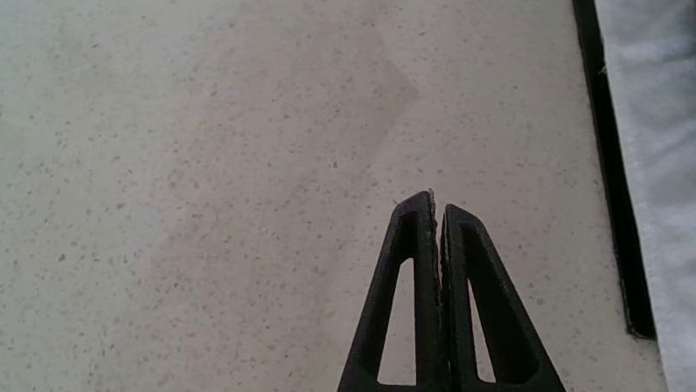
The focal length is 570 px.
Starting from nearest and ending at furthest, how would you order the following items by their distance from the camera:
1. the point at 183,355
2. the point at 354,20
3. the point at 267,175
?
the point at 183,355
the point at 267,175
the point at 354,20

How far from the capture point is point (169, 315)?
0.304 metres

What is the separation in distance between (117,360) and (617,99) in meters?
0.348

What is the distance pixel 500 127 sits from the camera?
1.246ft

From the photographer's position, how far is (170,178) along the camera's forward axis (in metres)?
0.356

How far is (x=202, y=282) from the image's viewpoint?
0.314 m

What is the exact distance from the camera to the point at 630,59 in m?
0.401

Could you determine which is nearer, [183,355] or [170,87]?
[183,355]

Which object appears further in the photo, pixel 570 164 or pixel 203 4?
pixel 203 4

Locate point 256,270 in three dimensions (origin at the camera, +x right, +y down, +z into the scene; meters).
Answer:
(-0.050, 0.042, 0.318)

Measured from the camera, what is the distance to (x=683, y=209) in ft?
1.074

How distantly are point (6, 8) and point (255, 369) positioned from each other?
351mm

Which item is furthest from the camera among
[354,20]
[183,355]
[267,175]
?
[354,20]

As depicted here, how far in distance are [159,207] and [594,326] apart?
0.256 m

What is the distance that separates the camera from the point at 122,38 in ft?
1.413

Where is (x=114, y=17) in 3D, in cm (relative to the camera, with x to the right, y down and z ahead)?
(-17.3, -13.3, 44.4)

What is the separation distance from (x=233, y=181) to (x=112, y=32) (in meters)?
0.169

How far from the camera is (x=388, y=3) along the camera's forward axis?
45.5 centimetres

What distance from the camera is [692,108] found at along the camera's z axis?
372 millimetres

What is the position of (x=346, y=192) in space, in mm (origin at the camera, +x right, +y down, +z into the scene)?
(0, -1, 348)

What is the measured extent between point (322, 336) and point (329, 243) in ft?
0.184

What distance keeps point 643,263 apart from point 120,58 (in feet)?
1.213

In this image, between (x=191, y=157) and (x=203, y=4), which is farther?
(x=203, y=4)
